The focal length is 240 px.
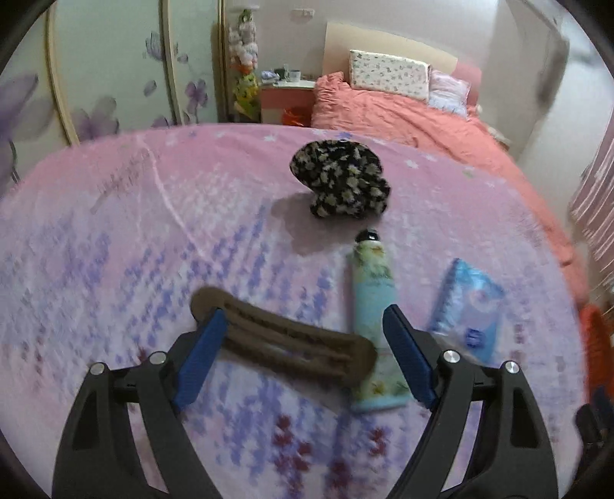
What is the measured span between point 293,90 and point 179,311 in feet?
5.831

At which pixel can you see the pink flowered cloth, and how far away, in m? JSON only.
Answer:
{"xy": [115, 238], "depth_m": 0.177}

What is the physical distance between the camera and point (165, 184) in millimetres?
227

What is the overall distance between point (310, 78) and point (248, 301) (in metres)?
2.078

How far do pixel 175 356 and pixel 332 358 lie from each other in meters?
0.085

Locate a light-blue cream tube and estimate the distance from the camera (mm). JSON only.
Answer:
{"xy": [372, 307], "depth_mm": 139}

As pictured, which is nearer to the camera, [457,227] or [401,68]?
[457,227]

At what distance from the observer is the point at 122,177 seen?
0.778 feet

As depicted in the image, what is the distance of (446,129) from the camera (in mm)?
1158

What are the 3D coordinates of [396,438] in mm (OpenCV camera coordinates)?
(55, 113, 101)

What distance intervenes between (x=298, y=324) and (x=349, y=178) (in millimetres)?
112

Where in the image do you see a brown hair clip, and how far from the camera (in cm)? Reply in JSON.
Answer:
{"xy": [284, 339], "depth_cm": 13.1}

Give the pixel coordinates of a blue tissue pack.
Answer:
(466, 309)

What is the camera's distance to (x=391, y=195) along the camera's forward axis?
235 mm

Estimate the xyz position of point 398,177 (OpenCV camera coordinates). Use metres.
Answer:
(0.110, -0.088, 0.258)

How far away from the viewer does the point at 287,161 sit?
0.261m

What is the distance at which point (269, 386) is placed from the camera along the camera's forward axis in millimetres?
121

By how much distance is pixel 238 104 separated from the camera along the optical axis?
1.665m

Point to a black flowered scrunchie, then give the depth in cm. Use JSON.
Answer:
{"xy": [341, 180], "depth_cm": 17.2}

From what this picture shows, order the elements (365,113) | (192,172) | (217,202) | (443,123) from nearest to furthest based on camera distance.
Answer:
(217,202) < (192,172) < (365,113) < (443,123)

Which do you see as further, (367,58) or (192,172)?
(367,58)

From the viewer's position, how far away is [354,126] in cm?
93.6
